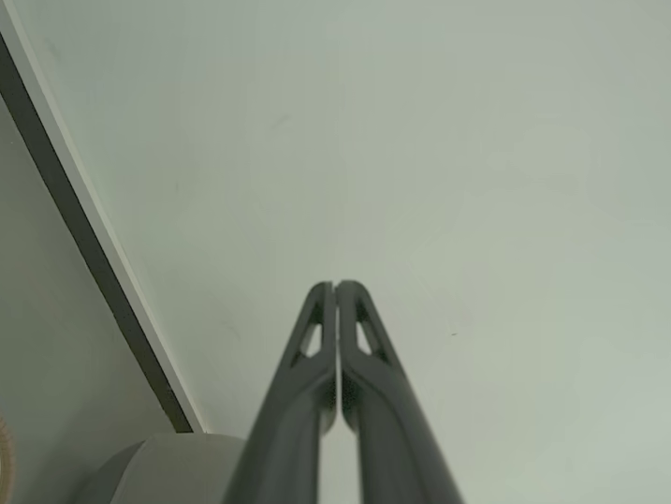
| depth of pixel (143, 179) | 0.676 meters |
| estimated depth of pixel (629, 420) | 0.883 meters |
| farther one between pixel (124, 274) and pixel (29, 115) | pixel (124, 274) |
| nearest to cam (pixel (485, 482)|pixel (547, 302)) | pixel (547, 302) |
| pixel (13, 34) camera depth | 0.566 meters |
